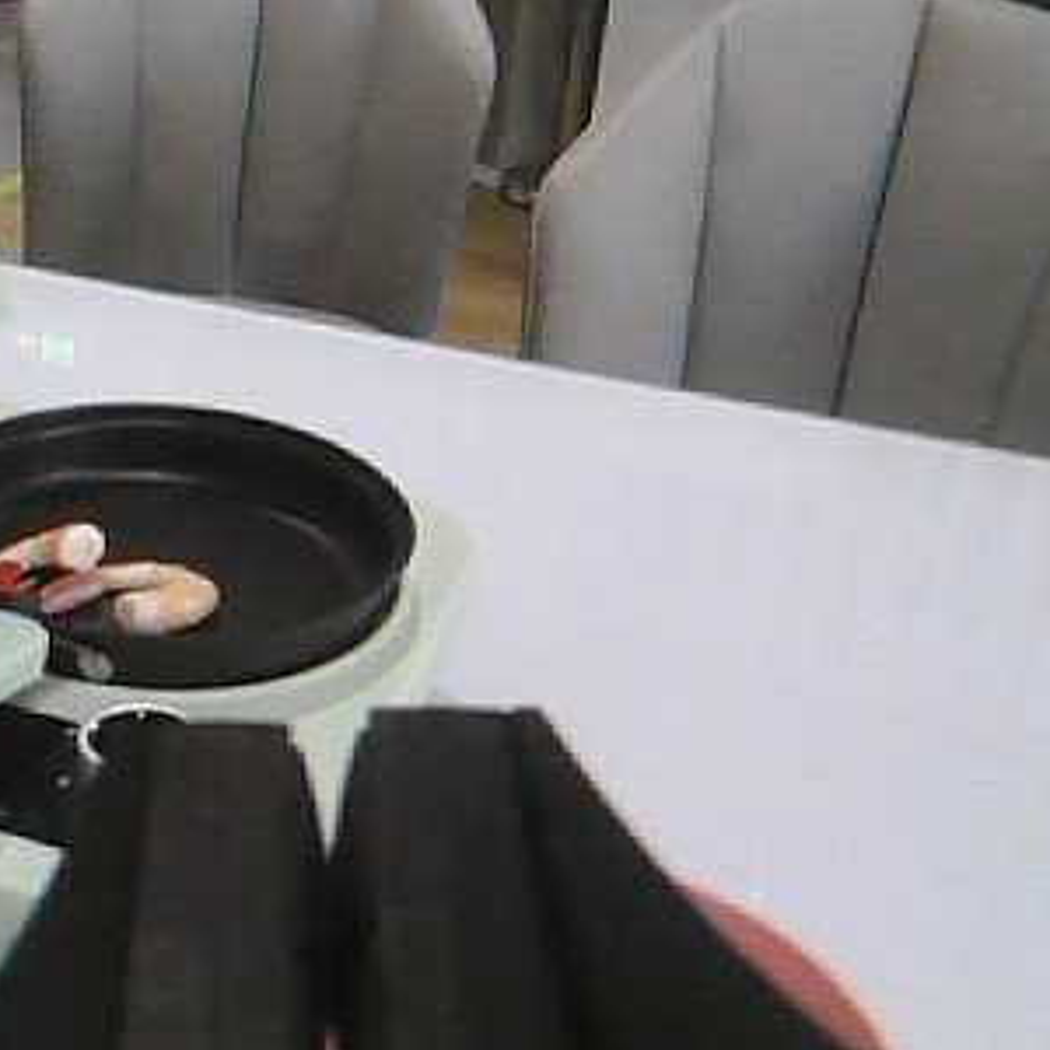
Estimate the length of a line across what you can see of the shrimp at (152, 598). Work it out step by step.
Physical size ≈ 3.3 cm
Edges: (113, 598), (218, 598)
Size in pixels = 218 - 113 = 105 px
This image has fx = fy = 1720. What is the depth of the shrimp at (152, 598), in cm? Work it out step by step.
Depth = focal length * physical size / size in pixels = 1720 * 3.3 / 105 = 54.1 cm
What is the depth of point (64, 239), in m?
1.807
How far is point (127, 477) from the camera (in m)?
0.614
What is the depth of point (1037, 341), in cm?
122.9
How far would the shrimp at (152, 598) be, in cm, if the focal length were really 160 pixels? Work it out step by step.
Depth = focal length * physical size / size in pixels = 160 * 3.3 / 105 = 5.0 cm
